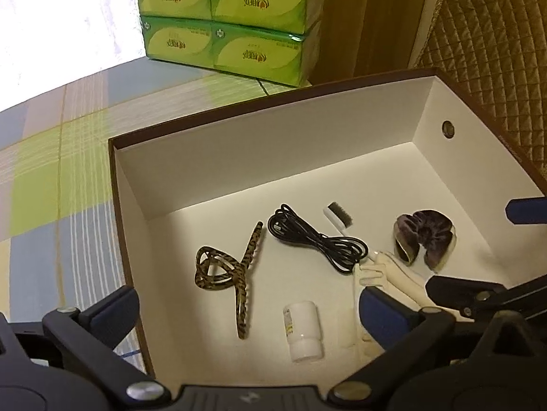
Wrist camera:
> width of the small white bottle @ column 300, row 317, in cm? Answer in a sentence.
From the image, the width of the small white bottle @ column 300, row 317 is estimated at 2.7 centimeters.
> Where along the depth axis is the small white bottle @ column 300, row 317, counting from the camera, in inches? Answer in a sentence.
In camera coordinates, the small white bottle @ column 300, row 317 has a depth of 10.8 inches.
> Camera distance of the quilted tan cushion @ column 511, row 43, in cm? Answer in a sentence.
From where the picture was taken, the quilted tan cushion @ column 511, row 43 is about 48.7 centimeters away.
